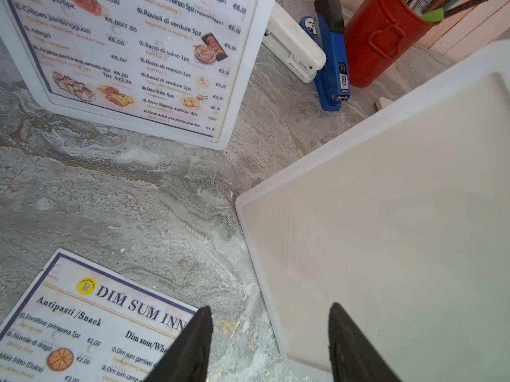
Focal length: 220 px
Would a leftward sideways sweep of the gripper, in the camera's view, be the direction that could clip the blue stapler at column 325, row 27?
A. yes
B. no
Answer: B.
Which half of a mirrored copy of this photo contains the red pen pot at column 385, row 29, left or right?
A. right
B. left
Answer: B.
